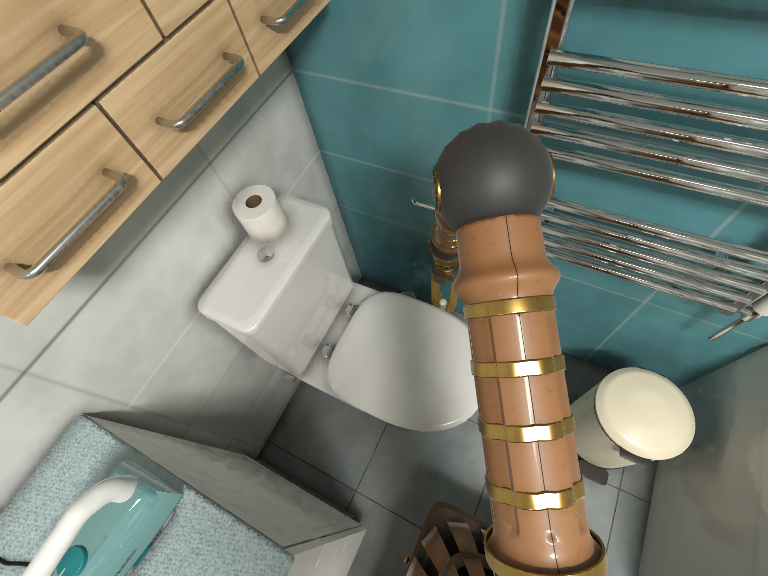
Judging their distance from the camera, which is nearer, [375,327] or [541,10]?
[541,10]

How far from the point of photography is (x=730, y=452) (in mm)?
996

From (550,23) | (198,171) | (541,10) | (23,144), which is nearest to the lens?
(23,144)

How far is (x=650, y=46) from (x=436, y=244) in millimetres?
488

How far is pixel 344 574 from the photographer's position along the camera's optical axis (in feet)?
3.791

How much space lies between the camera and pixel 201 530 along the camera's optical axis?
0.631m

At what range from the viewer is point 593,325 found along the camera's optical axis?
1.301 metres

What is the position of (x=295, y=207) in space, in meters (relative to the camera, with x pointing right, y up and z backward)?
(-0.230, 0.209, -1.020)

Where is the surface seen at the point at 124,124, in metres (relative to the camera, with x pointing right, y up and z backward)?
(-0.304, 0.191, -0.459)

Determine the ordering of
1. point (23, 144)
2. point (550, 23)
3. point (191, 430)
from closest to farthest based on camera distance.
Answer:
point (23, 144)
point (550, 23)
point (191, 430)

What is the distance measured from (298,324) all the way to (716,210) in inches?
37.78

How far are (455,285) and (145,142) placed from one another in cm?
42.0

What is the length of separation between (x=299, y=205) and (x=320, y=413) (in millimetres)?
887

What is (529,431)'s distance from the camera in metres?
0.357

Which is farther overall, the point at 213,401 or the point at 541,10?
the point at 213,401

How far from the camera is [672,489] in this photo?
1.187 metres

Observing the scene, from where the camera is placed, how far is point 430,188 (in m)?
1.098

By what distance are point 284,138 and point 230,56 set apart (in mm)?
491

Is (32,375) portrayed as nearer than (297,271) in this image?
Yes

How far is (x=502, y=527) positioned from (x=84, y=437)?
761 millimetres

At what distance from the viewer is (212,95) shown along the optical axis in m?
0.506

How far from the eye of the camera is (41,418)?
0.696m

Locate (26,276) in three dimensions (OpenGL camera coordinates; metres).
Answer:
(-0.358, 0.012, -0.392)
